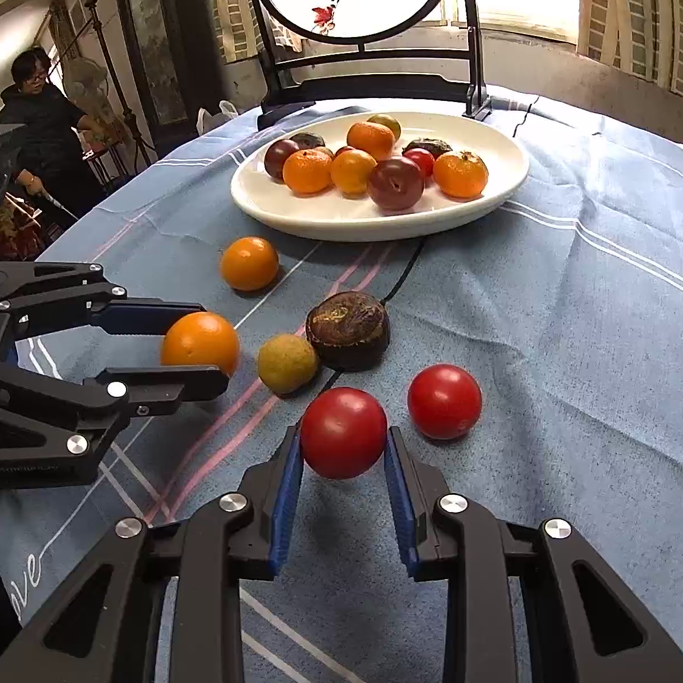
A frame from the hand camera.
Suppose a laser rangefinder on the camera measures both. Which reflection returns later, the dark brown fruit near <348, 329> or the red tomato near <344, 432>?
The dark brown fruit
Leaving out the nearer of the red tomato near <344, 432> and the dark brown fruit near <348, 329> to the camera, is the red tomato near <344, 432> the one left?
No
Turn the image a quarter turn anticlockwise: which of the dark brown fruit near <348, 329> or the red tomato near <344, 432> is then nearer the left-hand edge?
The dark brown fruit
